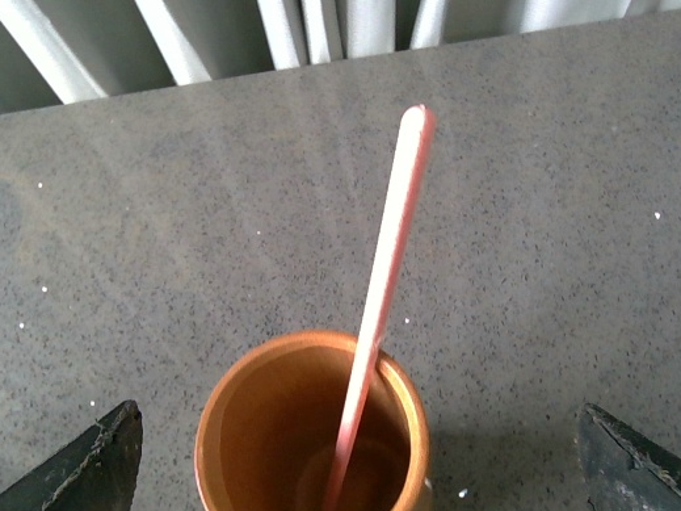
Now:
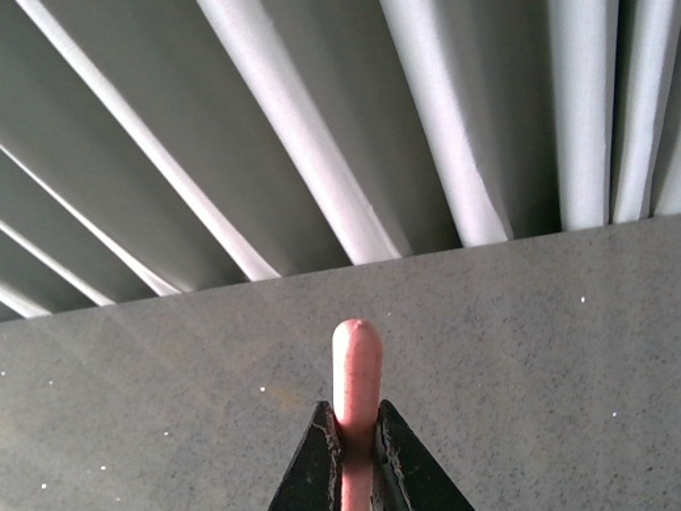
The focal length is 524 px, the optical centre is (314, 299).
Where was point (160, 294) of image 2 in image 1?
out of view
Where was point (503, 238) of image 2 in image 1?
[206, 76]
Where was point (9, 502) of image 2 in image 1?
out of view
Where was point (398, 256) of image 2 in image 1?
[104, 94]
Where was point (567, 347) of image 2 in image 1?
[235, 176]
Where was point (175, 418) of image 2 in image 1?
out of view
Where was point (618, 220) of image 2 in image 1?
[313, 60]
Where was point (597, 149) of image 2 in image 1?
out of view
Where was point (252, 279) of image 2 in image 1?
out of view
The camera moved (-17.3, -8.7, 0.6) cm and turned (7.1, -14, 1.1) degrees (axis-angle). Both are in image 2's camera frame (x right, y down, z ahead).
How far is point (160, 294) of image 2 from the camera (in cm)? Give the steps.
In image 1: out of view, so can't triangulate
Depth by eye ≈ 71.3 cm
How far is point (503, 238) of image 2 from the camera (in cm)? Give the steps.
In image 1: (206, 76)
Lens distortion: small
Without the rotation = (206, 76) rotated by (-7.1, 14, -1.1) degrees = (334, 154)
Disparity in x = 334 - 503 = -169 px
Pixels from centre = 334 - 314 = 20 px
Depth = (focal length · move right - pixels from centre · move ahead) / disparity = (524 · (-17.3) - 20 · 0.6) / (-169) = (-9065.2 - 12) / (-169) = -9077.2 / (-169) = 53.7 cm
